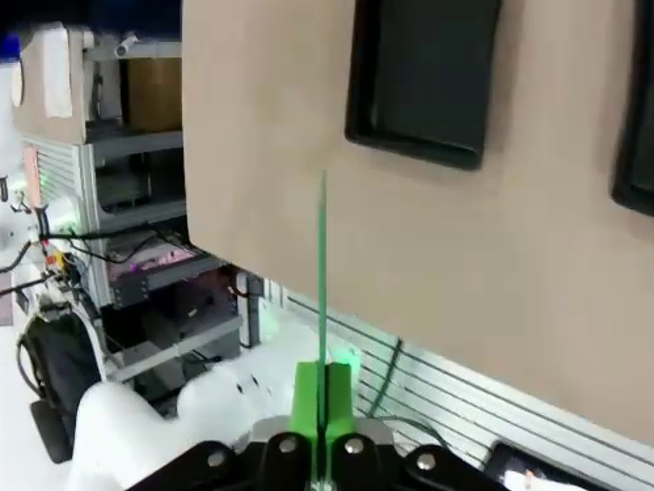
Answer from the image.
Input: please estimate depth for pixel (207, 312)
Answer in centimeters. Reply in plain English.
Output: The distance between the lens and pixel (207, 312) is 245.6 cm.
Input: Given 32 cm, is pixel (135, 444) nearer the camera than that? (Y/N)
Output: N
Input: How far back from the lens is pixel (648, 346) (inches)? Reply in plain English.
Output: Pixel (648, 346) appears at a camera distance of 12.3 in.
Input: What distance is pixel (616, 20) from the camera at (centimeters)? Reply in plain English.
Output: In this image, the depth of pixel (616, 20) is roughly 27.4 cm.
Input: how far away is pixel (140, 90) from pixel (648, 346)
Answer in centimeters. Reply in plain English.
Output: The estimated distance from pixel (140, 90) to pixel (648, 346) is 182.4 cm.
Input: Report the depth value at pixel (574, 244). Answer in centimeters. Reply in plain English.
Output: From the viewpoint of this photo, pixel (574, 244) is 34.3 cm away.
